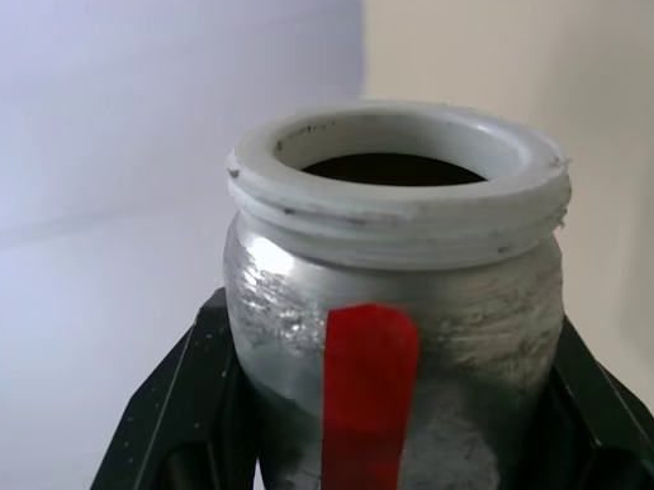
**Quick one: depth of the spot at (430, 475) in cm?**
6.3 cm.

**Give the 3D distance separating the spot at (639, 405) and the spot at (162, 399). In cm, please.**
6.0 cm.

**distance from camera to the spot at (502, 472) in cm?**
6.6 cm.

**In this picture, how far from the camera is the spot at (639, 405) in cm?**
6.2 cm.

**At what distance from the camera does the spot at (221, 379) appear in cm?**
6.4 cm.

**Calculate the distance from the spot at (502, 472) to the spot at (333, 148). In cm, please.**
5.1 cm.

